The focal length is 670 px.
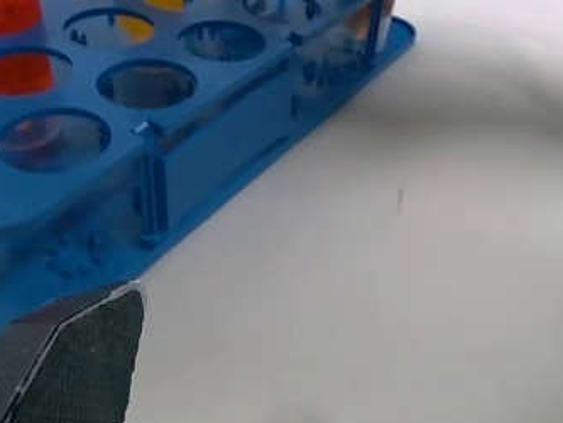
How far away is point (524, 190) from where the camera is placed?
0.781ft

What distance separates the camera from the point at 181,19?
225 millimetres

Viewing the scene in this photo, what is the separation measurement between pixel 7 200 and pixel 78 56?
6.5 cm

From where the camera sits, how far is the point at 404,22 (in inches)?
12.75

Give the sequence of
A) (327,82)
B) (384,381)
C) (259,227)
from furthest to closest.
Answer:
(327,82)
(259,227)
(384,381)

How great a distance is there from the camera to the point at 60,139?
186 mm

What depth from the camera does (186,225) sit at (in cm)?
20.7

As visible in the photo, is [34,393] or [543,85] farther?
[543,85]

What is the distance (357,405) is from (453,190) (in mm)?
100

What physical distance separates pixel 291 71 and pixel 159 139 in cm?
6.4

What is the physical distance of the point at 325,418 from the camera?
0.161 m

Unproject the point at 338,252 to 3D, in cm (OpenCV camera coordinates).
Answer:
(1.8, 1.3, 20.9)

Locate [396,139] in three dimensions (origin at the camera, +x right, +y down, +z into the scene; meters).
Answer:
(0.045, -0.028, 0.260)

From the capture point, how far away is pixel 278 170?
0.789 feet

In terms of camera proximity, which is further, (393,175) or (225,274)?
(393,175)

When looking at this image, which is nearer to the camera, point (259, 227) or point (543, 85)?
point (259, 227)

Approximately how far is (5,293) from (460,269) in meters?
0.132

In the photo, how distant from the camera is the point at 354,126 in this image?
0.873 feet

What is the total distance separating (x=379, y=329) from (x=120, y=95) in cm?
10.3

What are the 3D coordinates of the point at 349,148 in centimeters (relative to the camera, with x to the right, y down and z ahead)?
(2.6, -2.4, 25.4)

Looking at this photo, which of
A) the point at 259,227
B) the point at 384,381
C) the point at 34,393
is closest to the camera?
the point at 34,393

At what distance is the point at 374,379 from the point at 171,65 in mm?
109

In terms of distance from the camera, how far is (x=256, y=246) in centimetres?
20.9
